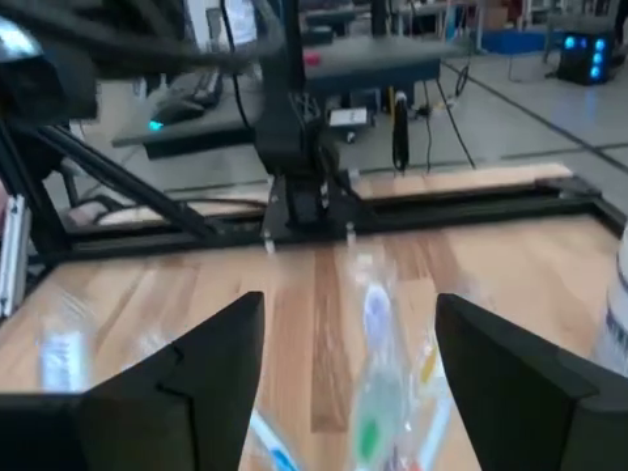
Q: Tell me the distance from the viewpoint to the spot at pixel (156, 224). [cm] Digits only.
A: 61.3
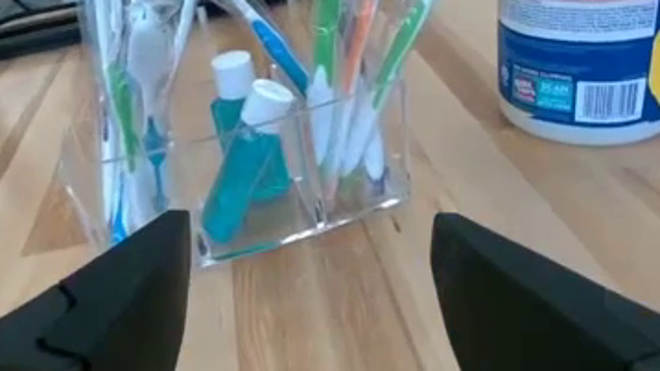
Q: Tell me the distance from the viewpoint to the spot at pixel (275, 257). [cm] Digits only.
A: 33.3
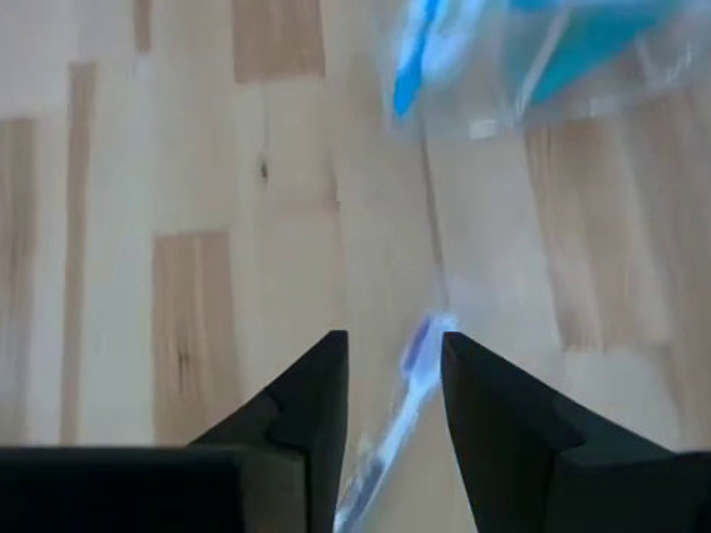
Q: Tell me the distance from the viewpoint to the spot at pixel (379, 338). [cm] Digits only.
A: 20.6
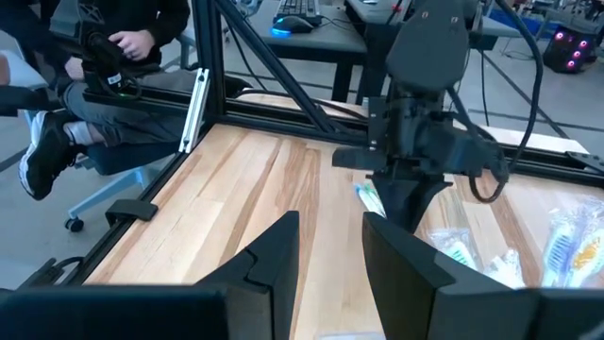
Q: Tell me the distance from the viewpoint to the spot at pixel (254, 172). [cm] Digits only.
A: 49.4
